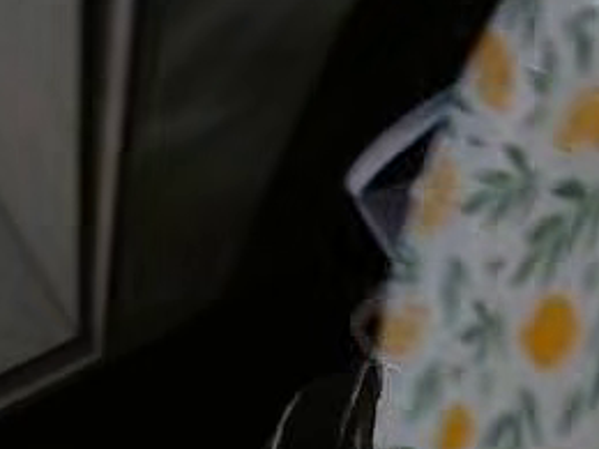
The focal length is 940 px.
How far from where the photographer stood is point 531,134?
0.23 metres

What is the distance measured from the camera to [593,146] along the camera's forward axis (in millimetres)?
199

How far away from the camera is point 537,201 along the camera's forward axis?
219 millimetres

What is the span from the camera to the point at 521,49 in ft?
0.78

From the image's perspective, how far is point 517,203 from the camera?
0.23 metres

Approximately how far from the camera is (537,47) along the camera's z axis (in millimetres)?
230
